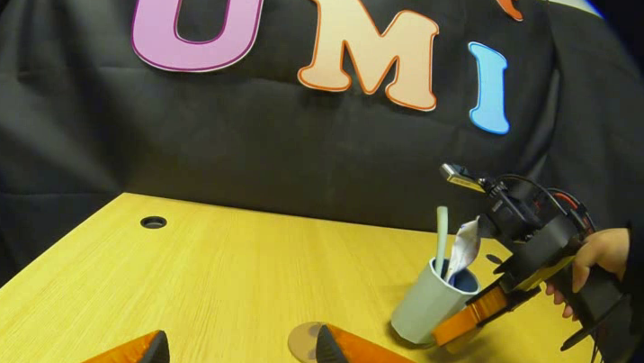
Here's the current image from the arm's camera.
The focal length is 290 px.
I want to know how far the spot at pixel column 63, row 225 is from the camera. (in centimeters)
45.7
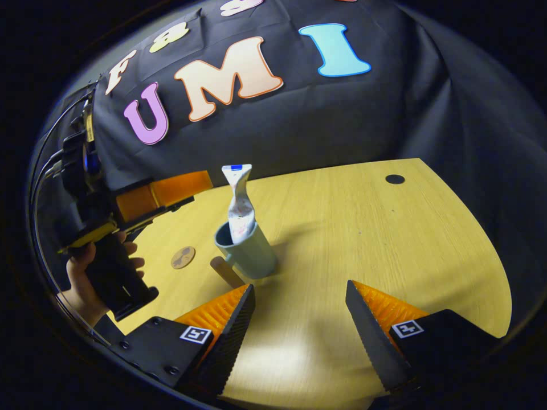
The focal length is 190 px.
I want to know how far the spot at pixel column 277, row 265 is from the camera. (in centimeters)
31.0
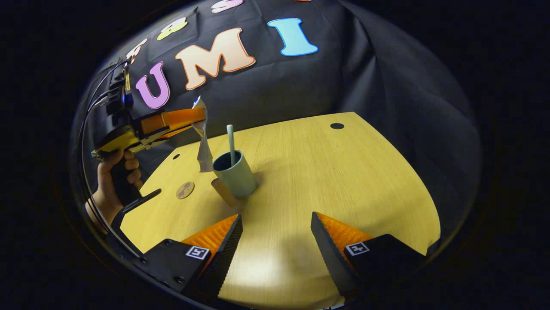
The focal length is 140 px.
I want to know how far the grey-green cup @ column 236, row 174 is from the camera. (in centimeters)
26.8
